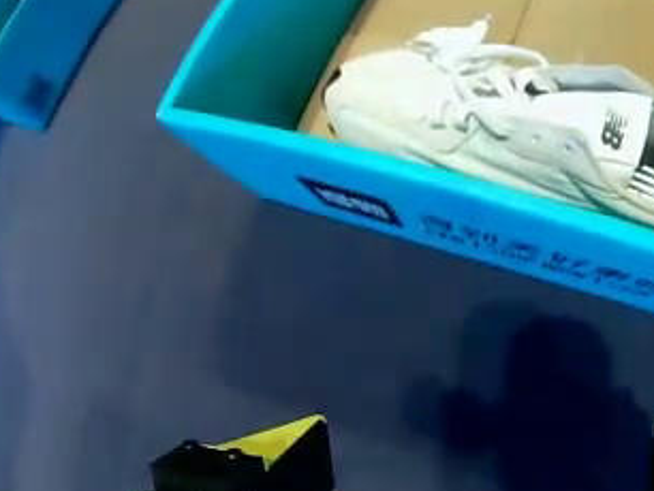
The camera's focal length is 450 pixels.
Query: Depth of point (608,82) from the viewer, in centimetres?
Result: Roughly 18.7 centimetres.
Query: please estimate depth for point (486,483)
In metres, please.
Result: Roughly 0.260 metres.
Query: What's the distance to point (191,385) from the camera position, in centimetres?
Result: Roughly 35.3 centimetres.
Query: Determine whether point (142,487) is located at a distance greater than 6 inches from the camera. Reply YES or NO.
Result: YES.
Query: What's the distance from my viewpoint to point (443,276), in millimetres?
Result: Roughly 300 millimetres.
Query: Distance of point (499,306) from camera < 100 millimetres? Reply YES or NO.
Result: NO.
